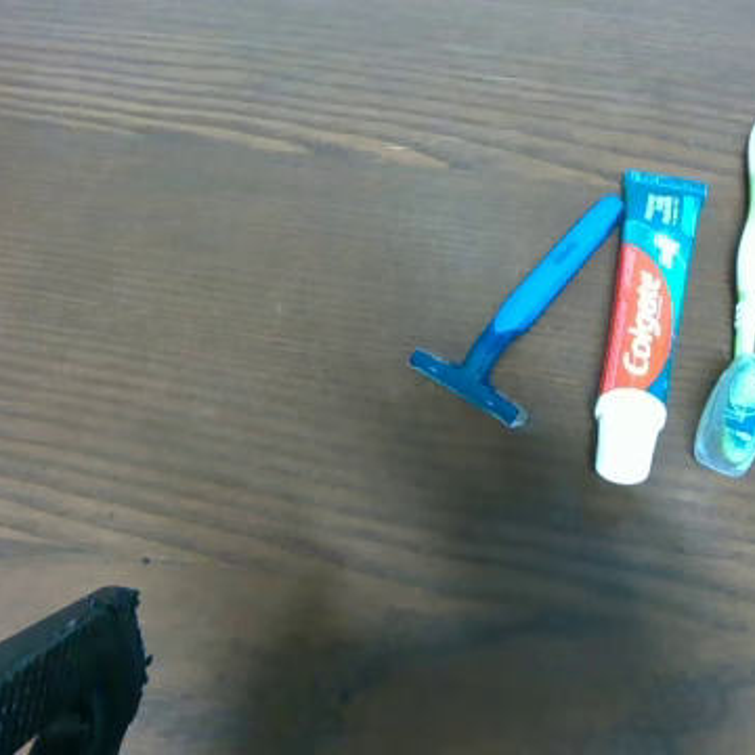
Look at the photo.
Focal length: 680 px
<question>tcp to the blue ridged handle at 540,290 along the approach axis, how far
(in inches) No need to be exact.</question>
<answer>6in</answer>
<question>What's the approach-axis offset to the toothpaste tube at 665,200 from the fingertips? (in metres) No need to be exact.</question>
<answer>0.21m</answer>
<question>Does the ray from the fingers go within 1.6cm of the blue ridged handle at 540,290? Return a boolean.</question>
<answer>false</answer>
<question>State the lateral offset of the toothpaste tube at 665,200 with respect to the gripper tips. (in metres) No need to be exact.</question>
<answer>right by 0.09m</answer>
